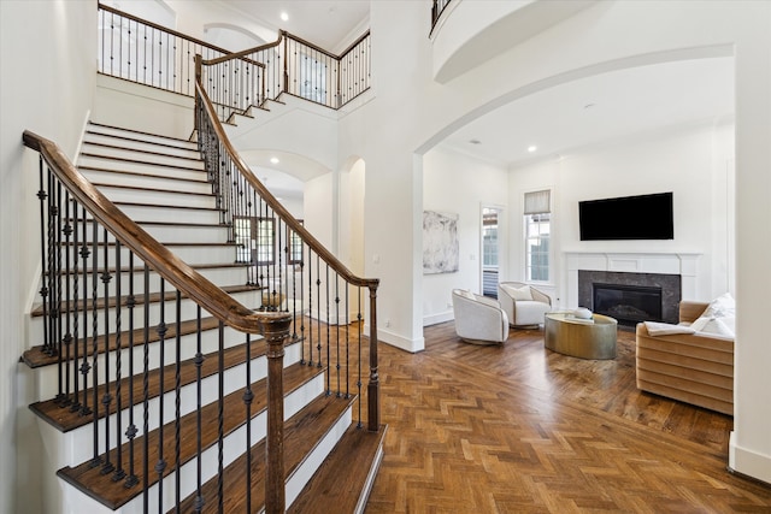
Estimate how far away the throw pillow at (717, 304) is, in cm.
340.6
